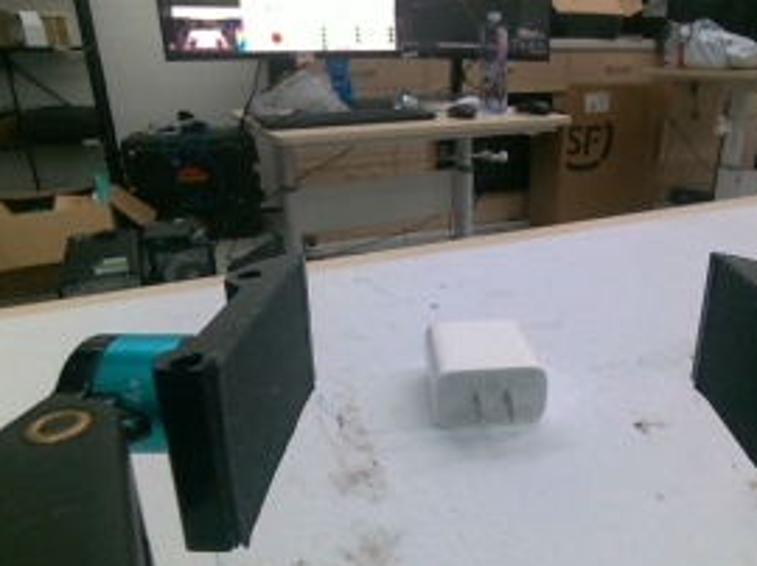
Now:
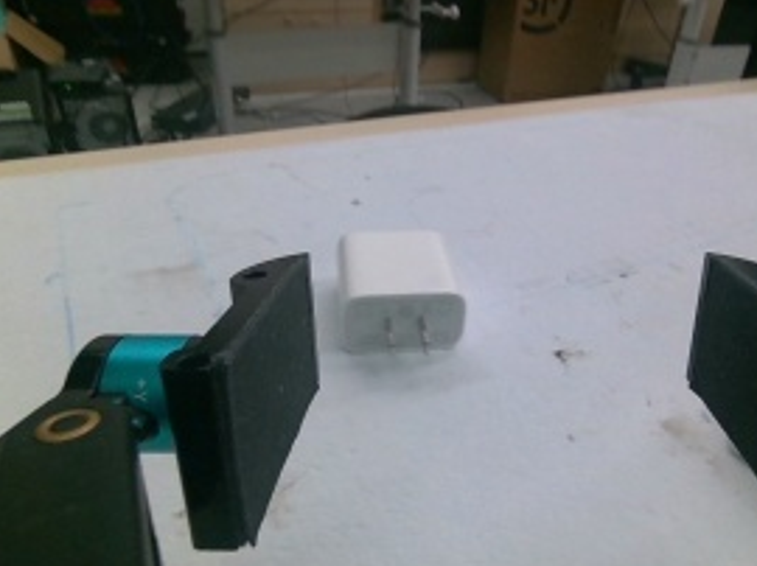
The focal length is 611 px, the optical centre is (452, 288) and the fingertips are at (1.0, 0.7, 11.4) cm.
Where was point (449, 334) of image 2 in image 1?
[534, 408]
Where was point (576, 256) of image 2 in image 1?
[645, 342]
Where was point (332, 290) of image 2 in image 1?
[423, 375]
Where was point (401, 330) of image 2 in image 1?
[488, 404]
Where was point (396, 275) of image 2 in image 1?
[480, 355]
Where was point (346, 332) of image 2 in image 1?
[438, 409]
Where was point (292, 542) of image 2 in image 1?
out of view
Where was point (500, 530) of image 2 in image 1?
out of view
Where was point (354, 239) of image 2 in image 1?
[438, 328]
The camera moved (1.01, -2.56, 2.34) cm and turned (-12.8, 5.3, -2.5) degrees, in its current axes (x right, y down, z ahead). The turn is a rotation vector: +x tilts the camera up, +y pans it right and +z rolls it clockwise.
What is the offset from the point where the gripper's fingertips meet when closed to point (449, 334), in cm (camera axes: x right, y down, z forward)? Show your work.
Match in image 1: (534, 408)
Lens distortion: small
Without the rotation = (534, 408) rotated by (12.8, -5.3, 2.5) degrees = (474, 272)
Shift in y = 272 − 334 = -62 px
Pixels from centre = 272 − 288 = -16 px
Depth = (focal length × move down − pixels from centre × move ahead) ÷ shift = (611 × (-2.56) − (-16) × 2.34) ÷ (-62) = (-1564.16 − (-37.44)) ÷ (-62) = -1526.72 ÷ (-62) = 24.6 cm
Right of the camera = (x − centre x) × depth ÷ focal length = (449 − 452) × 24.6 ÷ 611 = -0.1 cm
Down from the camera = (y − centre y) × depth ÷ focal length = (334 − 288) × 24.6 ÷ 611 = 1.9 cm
From the fingertips = (right, down, depth) − fingertips = (-0.1, 1.9, 24.6) − (1.0, 0.7, 11.4) = (-1.1, 1.2, 13.2) cm
Between the fingers? no
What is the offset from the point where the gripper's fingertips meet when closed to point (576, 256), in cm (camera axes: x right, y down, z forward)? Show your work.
Match in image 1: (645, 342)
Lens distortion: small
Without the rotation = (645, 342) rotated by (12.8, -5.3, 2.5) degrees = (585, 212)
Shift in y = 212 − 256 = -44 px
Pixels from centre = 212 − 288 = -76 px
Depth = (focal length × move down − pixels from centre × move ahead) ÷ shift = (611 × (-2.56) − (-76) × 2.34) ÷ (-44) = (-1564.16 − (-177.84)) ÷ (-44) = -1386.32 ÷ (-44) = 31.5 cm
Right of the camera = (x − centre x) × depth ÷ focal length = (576 − 452) × 31.5 ÷ 611 = 6.4 cm
Down from the camera = (y − centre y) × depth ÷ focal length = (256 − 288) × 31.5 ÷ 611 = -1.6 cm
From the fingertips = (right, down, depth) − fingertips = (6.4, -1.6, 31.5) − (1.0, 0.7, 11.4) = (5.4, -2.3, 20.1) cm
Between the fingers? no
